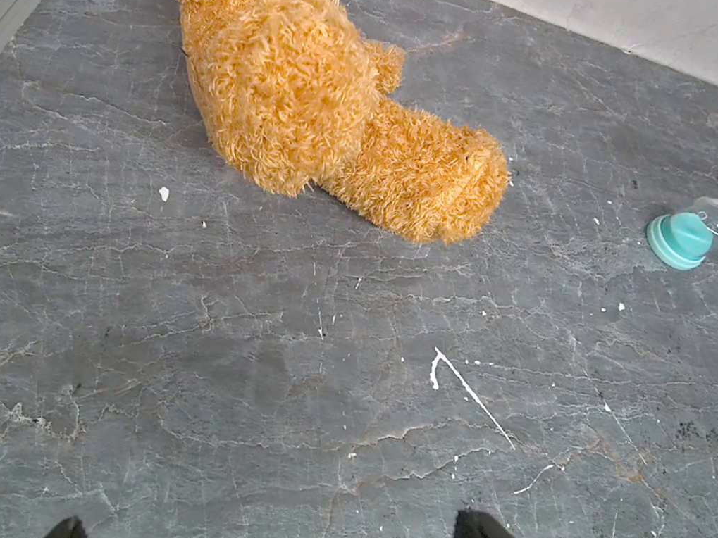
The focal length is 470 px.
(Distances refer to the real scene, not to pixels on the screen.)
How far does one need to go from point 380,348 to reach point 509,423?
8.7 cm

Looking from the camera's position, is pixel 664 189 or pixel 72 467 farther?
pixel 664 189

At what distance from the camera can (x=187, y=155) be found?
0.32 metres

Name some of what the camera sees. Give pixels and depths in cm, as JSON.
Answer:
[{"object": "grey floor", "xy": [188, 391], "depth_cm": 25.0}]

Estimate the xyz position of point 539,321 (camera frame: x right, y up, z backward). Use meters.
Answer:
(0.117, -0.034, -0.346)

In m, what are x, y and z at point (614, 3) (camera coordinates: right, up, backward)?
(0.240, 0.241, -0.518)

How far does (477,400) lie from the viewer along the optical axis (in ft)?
1.00

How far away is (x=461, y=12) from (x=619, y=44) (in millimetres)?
180

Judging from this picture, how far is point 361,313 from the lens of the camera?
1.004ft

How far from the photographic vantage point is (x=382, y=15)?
0.45m

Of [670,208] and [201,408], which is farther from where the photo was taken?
[670,208]

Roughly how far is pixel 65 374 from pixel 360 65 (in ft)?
0.69

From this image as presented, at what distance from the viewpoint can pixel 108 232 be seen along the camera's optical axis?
276 mm

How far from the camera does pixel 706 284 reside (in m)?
0.41

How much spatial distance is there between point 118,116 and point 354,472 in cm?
27.4

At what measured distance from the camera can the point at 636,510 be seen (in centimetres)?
30.5

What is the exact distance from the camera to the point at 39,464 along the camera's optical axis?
0.21 metres

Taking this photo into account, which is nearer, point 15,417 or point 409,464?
point 15,417
